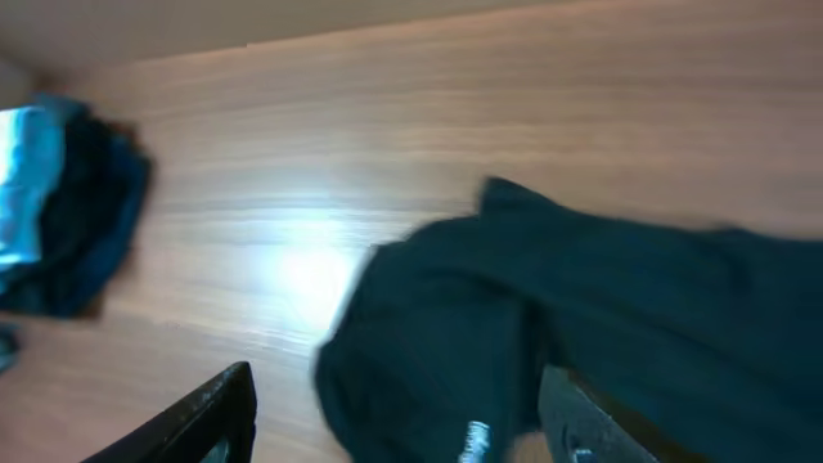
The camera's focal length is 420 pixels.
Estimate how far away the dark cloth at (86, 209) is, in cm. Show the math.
Real span ≈ 24.5 cm
Endpoints: (41, 314), (118, 136)
Apparent span = √((118 − 41)² + (314 − 136)²) = 194 px
Depth = focal length × real span / apparent span = 420 × 24.5 / 194 = 53.0 cm
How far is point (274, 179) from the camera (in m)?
0.484
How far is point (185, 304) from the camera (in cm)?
47.9
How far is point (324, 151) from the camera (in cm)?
46.9
